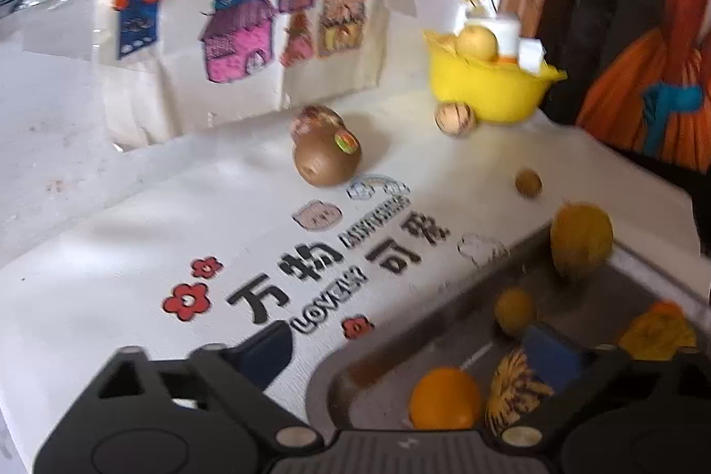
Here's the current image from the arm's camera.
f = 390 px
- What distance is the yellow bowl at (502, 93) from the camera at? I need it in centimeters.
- Seen from the camera, the yellow bowl at (502, 93) lies at a depth of 48.1 cm.
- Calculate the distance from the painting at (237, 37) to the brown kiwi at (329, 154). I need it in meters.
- The painting at (237, 37) and the brown kiwi at (329, 154) are 0.143 m apart.
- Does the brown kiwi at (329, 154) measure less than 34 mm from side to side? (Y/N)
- N
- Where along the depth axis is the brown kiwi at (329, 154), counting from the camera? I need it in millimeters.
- The brown kiwi at (329, 154) sits 302 mm from the camera.
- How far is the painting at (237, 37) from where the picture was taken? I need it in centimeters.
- The estimated depth of the painting at (237, 37) from the camera is 28.7 cm.
